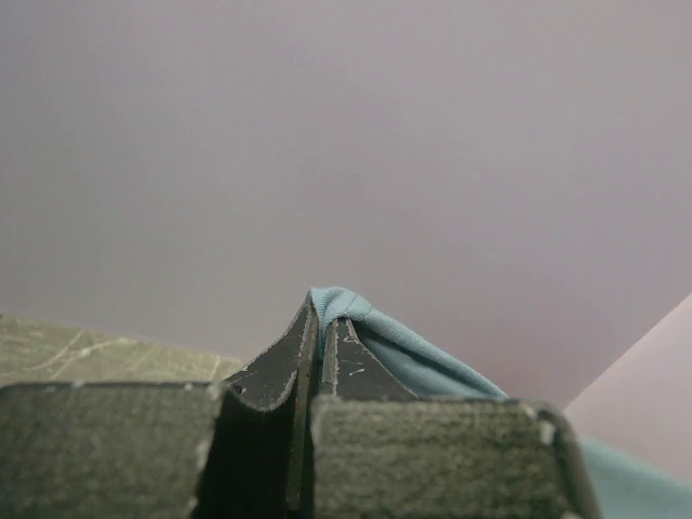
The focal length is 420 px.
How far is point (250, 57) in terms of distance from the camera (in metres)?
0.488

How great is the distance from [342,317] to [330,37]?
1.476ft

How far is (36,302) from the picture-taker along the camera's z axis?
0.671 meters

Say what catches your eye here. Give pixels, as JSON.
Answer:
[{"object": "cloth", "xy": [373, 330]}]

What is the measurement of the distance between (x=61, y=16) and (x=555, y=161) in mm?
635

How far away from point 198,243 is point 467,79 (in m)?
0.436

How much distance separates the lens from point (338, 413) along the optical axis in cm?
3.3

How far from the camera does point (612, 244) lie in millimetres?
703

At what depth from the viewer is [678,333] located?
79.2 centimetres

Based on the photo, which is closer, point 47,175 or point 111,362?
point 47,175

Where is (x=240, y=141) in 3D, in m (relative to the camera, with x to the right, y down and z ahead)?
(-0.134, -0.156, 0.545)

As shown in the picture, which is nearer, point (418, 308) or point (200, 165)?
point (200, 165)

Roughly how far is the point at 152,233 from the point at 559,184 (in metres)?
0.603

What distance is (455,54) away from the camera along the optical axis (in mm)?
506

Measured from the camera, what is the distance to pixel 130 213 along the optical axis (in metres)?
0.592

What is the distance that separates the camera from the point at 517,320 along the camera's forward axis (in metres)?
0.792

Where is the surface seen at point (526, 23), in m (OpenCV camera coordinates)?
(0.214, -0.281, 0.493)

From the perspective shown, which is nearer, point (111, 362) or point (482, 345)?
point (111, 362)
